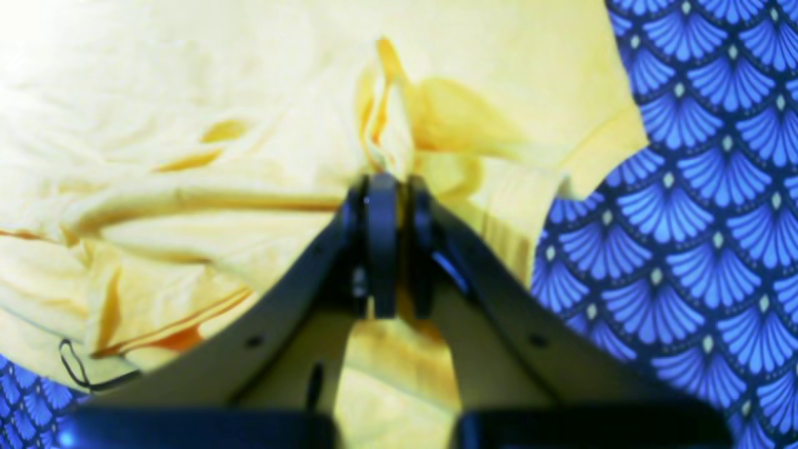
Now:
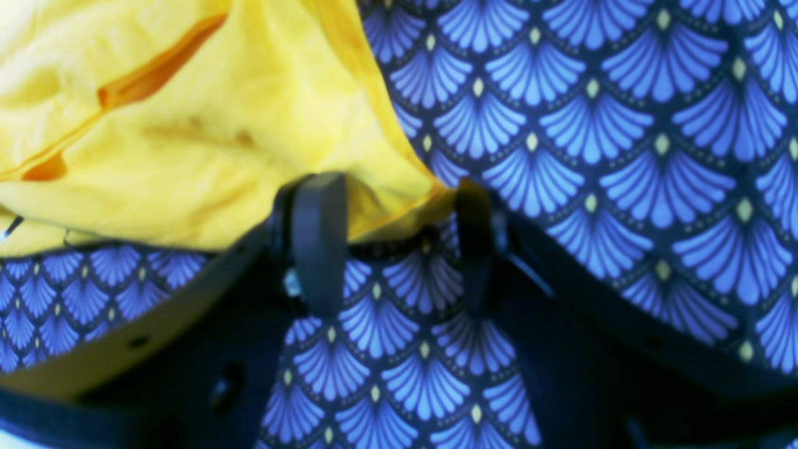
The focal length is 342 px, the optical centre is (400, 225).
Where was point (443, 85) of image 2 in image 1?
[615, 261]
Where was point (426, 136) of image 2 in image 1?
[592, 306]
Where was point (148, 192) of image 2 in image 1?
hidden
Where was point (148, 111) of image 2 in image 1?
hidden
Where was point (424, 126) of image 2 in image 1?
[591, 296]
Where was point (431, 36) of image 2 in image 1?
[608, 210]
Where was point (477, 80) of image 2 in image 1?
[652, 265]
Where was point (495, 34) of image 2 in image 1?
[674, 225]
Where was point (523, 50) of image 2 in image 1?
[702, 248]
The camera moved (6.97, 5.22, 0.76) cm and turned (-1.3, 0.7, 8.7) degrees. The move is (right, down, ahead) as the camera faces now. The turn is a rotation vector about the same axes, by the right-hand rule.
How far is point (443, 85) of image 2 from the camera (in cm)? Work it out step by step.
In image 1: (615, 261)
Lens distortion: small
Without the rotation = (615, 261) rotated by (1.3, -0.7, -8.7) degrees = (611, 221)
Shift in x = 611 - 443 = 168 px
Pixels from centre = 611 - 400 = 211 px
Depth = (focal length · move right - pixels from centre · move ahead) / shift = (342 · 6.97 - 211 · 0.76) / 168 = (2383.74 - 160.36) / 168 = 2223.38 / 168 = 13.2 cm
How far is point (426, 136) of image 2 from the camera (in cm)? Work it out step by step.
In image 1: (592, 306)
Lens distortion: small
Without the rotation = (592, 306) rotated by (1.3, -0.7, -8.7) degrees = (595, 268)
Shift in x = 595 - 426 = 169 px
Pixels from centre = 595 - 400 = 195 px
Depth = (focal length · move right - pixels from centre · move ahead) / shift = (342 · 6.97 - 195 · 0.76) / 169 = (2383.74 - 148.2) / 169 = 2235.54 / 169 = 13.2 cm
